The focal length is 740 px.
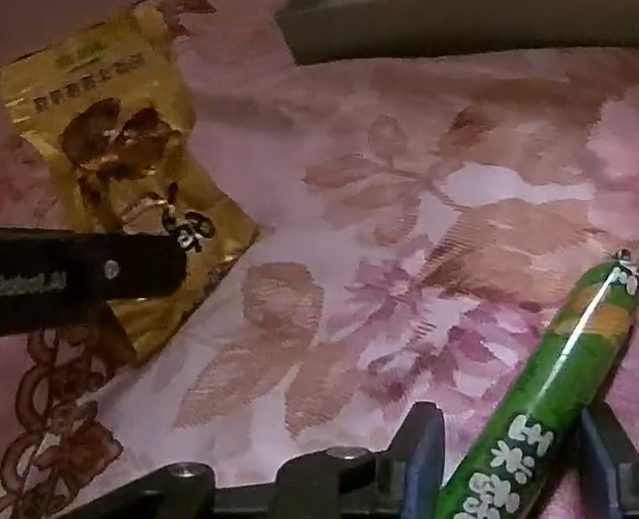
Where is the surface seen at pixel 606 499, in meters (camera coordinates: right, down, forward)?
(0.041, 0.036, 0.099)

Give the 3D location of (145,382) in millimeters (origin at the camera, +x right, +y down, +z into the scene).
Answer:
(-55, 37, 225)

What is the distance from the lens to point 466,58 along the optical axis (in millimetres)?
270

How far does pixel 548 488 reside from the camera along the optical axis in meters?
0.130

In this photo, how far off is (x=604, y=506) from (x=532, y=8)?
0.646 ft

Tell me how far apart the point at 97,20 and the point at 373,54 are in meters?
0.266

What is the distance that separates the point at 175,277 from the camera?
221 millimetres

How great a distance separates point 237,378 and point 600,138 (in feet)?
0.442

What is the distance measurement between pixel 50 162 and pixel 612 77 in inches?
7.36

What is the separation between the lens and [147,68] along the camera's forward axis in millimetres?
235

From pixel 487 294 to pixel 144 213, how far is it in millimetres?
110

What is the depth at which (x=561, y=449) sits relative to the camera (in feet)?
0.434

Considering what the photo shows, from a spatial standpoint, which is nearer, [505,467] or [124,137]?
[505,467]

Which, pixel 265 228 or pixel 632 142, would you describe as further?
pixel 265 228

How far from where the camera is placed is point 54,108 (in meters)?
0.217

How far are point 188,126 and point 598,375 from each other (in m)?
0.158

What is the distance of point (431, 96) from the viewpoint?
0.876ft

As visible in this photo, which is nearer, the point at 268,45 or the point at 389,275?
the point at 389,275

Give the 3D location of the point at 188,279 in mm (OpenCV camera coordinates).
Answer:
(-42, 6, 234)

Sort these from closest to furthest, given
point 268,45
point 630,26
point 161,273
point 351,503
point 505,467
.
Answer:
point 351,503, point 505,467, point 161,273, point 630,26, point 268,45

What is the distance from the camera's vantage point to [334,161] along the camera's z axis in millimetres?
266

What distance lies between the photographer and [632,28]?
0.762 feet

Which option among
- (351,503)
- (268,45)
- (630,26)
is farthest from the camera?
(268,45)
